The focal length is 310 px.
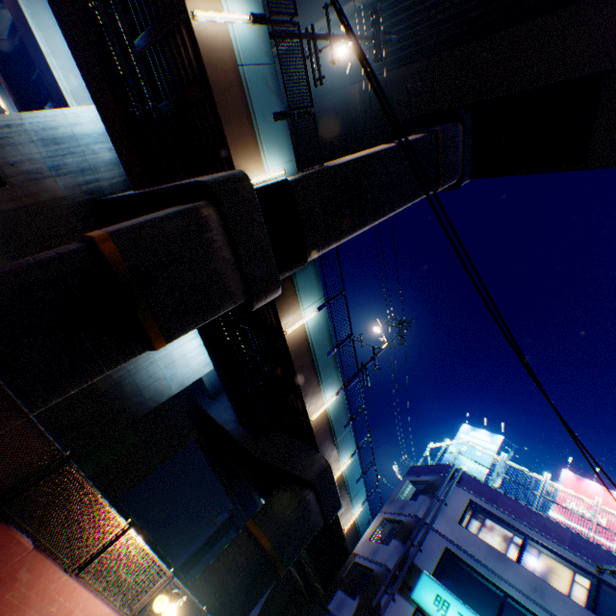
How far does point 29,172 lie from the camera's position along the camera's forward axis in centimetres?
1277

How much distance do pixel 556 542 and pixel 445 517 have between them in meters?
4.92

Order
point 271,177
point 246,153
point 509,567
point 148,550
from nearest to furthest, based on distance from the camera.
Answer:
point 148,550 → point 246,153 → point 271,177 → point 509,567

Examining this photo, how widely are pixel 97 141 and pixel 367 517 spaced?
89.8 feet

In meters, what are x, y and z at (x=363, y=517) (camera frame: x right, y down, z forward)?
(3.83, 14.48, 21.30)

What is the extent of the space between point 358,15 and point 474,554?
32.0 meters

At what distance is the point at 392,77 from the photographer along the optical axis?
1900 centimetres

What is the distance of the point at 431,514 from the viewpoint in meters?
17.0

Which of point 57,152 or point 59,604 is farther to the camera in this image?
point 57,152

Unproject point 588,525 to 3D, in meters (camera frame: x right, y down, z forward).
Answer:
(15.12, 11.69, 16.59)

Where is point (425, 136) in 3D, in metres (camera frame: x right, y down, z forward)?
(6.06, -8.83, 15.84)

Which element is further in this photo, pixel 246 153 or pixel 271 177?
pixel 271 177

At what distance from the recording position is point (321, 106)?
2328 cm

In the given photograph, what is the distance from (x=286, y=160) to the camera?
428 inches

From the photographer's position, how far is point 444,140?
16891 millimetres

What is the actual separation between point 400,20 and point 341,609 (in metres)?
32.7

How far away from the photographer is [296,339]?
13.1 metres

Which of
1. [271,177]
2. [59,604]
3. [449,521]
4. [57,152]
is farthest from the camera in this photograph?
[449,521]

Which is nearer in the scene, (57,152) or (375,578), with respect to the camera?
(57,152)

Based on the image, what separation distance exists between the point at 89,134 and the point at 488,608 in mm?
27900

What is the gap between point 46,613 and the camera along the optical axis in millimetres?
6316

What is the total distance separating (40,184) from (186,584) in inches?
1213

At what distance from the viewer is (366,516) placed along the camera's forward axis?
2159 centimetres
